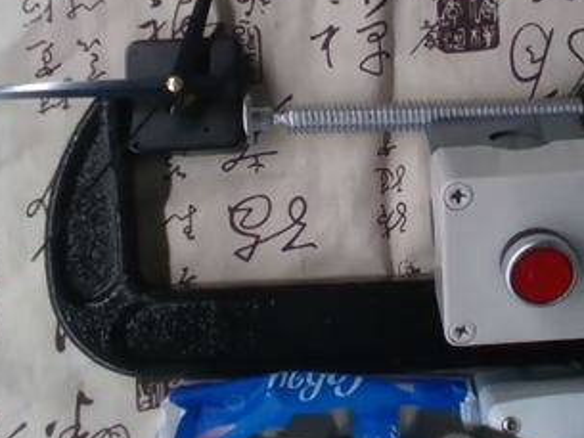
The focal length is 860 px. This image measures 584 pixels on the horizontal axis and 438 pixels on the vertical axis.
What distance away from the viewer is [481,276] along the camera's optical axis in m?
0.33

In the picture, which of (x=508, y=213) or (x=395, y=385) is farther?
(x=395, y=385)

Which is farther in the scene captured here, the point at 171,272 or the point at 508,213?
the point at 171,272

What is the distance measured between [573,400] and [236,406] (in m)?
0.15

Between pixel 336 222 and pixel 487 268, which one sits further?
pixel 336 222

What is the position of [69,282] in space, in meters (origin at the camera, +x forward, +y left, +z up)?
(0.422, 0.103, -0.029)

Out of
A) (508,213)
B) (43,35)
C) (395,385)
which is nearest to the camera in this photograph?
(508,213)

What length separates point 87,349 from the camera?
1.382 ft

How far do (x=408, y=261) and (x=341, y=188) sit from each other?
0.05 metres

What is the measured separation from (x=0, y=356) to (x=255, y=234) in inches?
5.33

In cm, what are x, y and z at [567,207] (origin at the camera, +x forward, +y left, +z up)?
(31.8, -10.4, 0.4)

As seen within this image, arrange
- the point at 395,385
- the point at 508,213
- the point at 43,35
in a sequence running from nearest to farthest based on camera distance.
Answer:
the point at 508,213, the point at 395,385, the point at 43,35

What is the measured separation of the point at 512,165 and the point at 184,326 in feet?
0.57

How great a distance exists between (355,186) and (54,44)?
0.16 m

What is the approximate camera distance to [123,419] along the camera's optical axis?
435 millimetres

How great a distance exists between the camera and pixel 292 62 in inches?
16.59

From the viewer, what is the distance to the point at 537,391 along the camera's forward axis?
1.174 feet

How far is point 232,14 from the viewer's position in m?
0.42

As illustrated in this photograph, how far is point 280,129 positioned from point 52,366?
0.16 metres

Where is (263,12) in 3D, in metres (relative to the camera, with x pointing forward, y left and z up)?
(0.421, 0.014, 0.101)

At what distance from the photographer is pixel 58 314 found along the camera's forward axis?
1.392ft

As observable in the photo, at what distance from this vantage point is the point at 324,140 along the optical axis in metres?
0.42

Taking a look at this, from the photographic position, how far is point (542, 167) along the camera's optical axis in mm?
323
